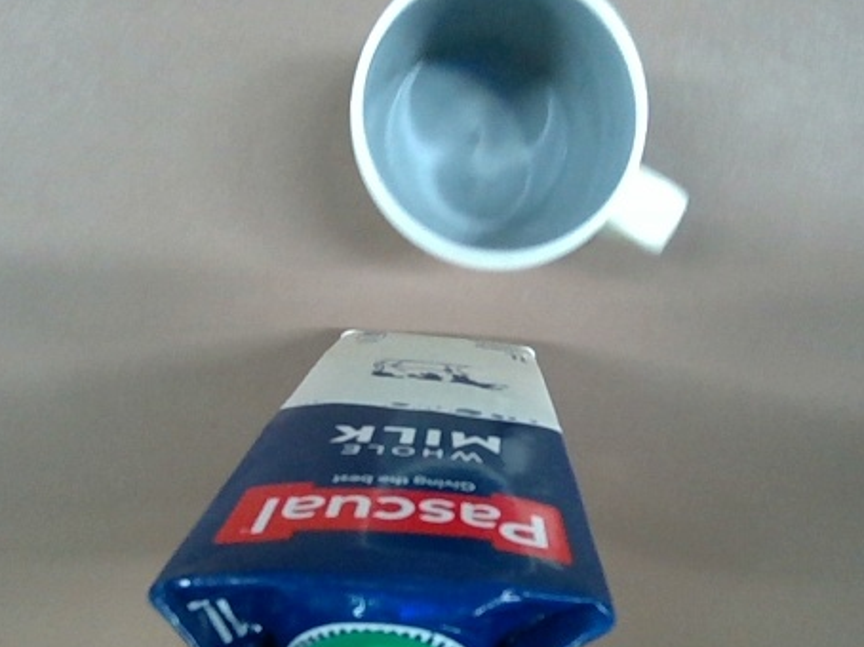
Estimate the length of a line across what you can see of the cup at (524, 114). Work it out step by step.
Actual size ≈ 8.0 cm
Endpoints: (358, 170), (643, 75)
Apparent size = sqrt((643 - 358)^2 + (170 - 75)^2) = 300 px
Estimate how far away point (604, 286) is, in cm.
30.7
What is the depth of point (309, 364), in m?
0.316
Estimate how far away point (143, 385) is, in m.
0.317
